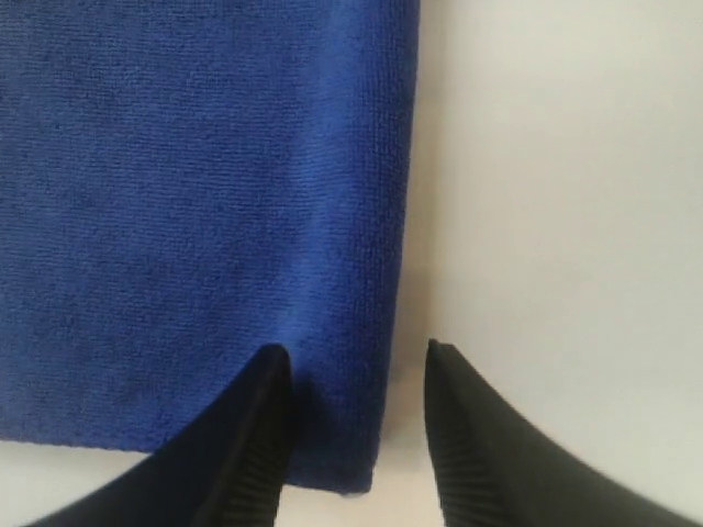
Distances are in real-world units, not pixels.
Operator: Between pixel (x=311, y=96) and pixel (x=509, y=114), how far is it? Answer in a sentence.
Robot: The straight-line distance between pixel (x=509, y=114) and pixel (x=311, y=96) is 2.0 inches.
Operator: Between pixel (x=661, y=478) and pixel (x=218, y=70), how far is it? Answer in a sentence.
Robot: The straight-line distance between pixel (x=218, y=70) and pixel (x=661, y=478) is 5.9 inches.
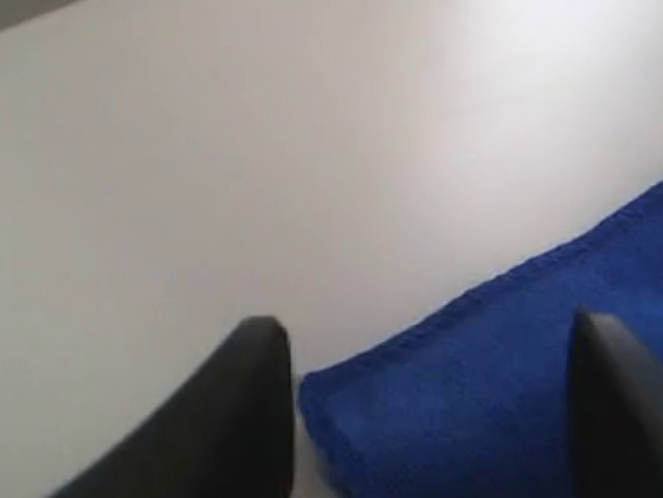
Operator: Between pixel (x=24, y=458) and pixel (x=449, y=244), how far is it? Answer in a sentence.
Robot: The straight-line distance between pixel (x=449, y=244) and pixel (x=24, y=458) is 4.2 inches.
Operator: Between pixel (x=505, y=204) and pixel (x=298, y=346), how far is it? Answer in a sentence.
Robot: The straight-line distance between pixel (x=298, y=346) and pixel (x=505, y=204) is 2.7 inches.
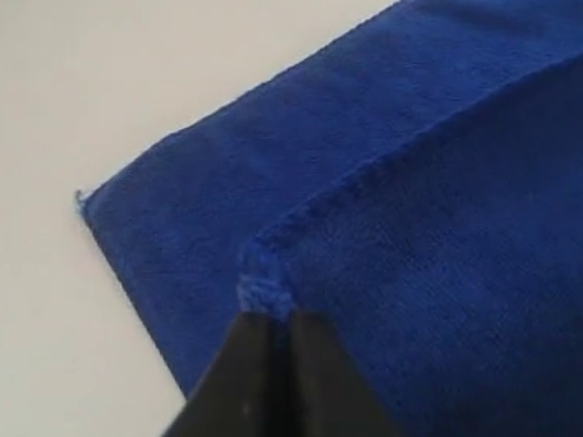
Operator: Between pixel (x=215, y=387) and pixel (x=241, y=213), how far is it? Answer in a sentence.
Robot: The straight-line distance between pixel (x=241, y=213) and pixel (x=215, y=387) is 9.3 inches.
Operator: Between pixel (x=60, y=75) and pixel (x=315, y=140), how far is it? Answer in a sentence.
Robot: The straight-line distance between pixel (x=315, y=140) and pixel (x=60, y=75) is 6.1 inches.
